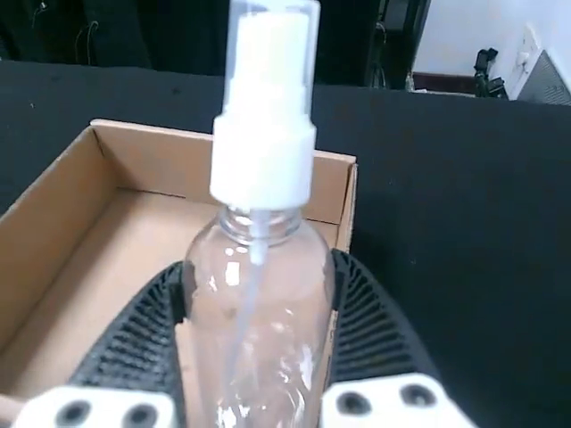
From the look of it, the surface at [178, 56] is 665 millimetres from the camera.
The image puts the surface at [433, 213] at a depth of 242 millimetres.
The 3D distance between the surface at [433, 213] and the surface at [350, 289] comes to 149 millimetres.
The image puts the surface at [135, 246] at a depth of 236 millimetres.
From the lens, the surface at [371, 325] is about 99 millimetres away.
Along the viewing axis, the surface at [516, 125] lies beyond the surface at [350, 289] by 181 millimetres.
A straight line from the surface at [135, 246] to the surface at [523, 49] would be 1338 millimetres long.
